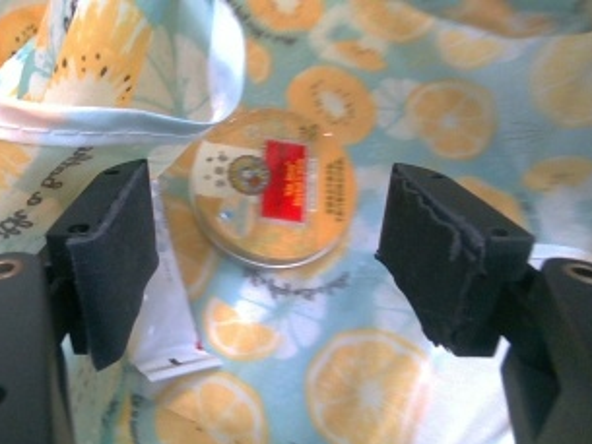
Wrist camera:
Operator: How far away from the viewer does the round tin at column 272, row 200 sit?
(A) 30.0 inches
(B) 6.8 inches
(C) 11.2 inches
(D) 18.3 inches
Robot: (B) 6.8 inches
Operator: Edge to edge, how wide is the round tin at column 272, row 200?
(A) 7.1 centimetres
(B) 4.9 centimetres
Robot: (A) 7.1 centimetres
